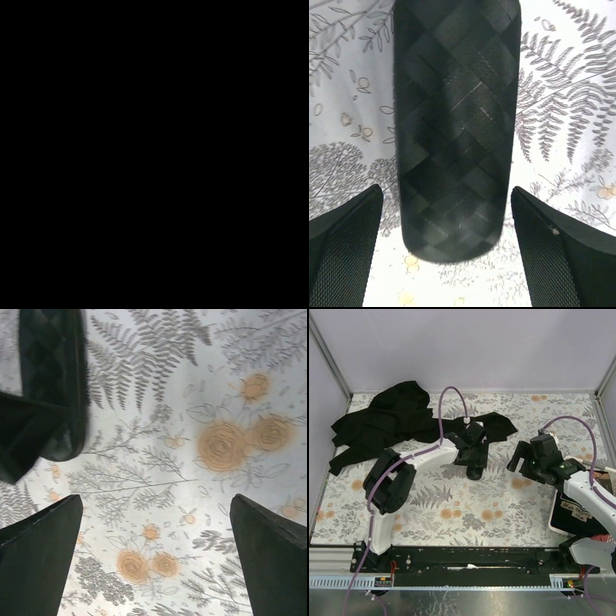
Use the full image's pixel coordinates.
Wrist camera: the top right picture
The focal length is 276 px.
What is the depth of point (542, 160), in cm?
18.7
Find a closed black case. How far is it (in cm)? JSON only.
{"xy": [454, 115], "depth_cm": 12.7}
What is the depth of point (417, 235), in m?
0.15
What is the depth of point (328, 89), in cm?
15.2
